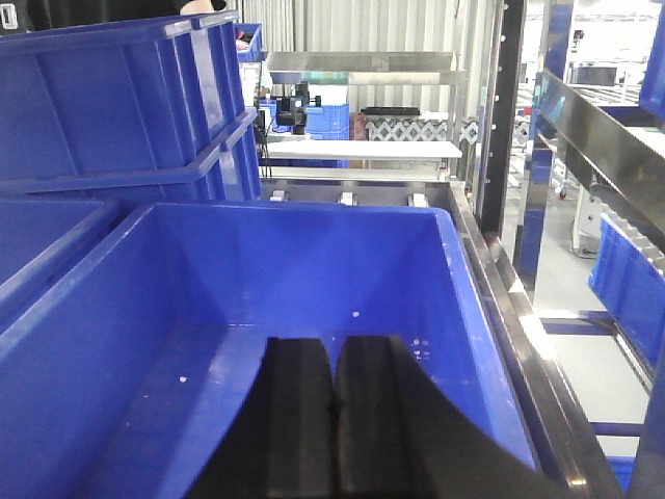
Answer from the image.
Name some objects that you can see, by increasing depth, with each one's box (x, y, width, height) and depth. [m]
large blue plastic bin: [0, 202, 533, 296], 0.510 m
blue plastic crate: [0, 12, 244, 170], 0.563 m
large blue plastic bin: [0, 199, 118, 135], 0.578 m
blue plastic crate: [0, 108, 261, 104], 0.716 m
blue plastic crate: [640, 7, 25, 114], 0.776 m
blue plastic crate: [589, 215, 76, 151], 0.936 m

